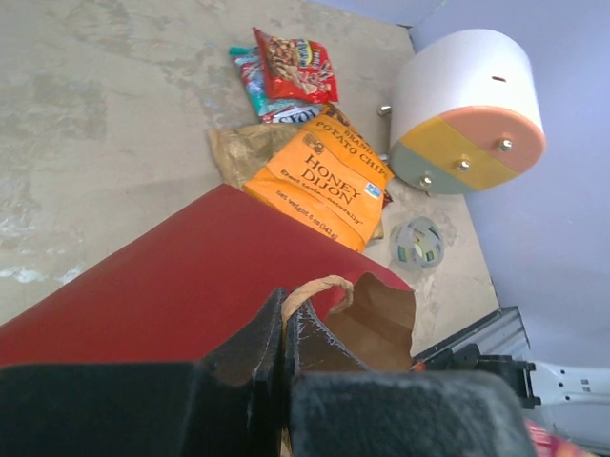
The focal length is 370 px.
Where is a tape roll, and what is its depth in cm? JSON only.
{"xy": [416, 242], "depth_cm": 66.0}
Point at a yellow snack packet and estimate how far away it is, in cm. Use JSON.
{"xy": [327, 180], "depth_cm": 50.8}
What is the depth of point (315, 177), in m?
0.502
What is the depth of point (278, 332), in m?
0.096
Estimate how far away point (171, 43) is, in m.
0.525
